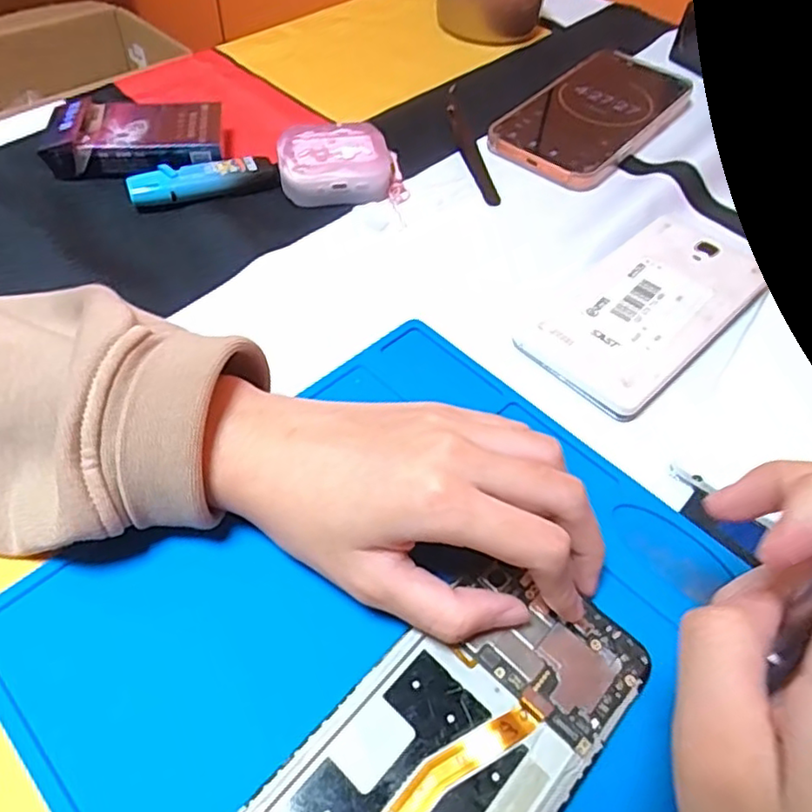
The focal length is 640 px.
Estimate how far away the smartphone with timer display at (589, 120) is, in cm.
44.8
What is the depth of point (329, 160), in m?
0.366
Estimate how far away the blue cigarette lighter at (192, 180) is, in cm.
37.8
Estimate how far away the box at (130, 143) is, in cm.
39.2
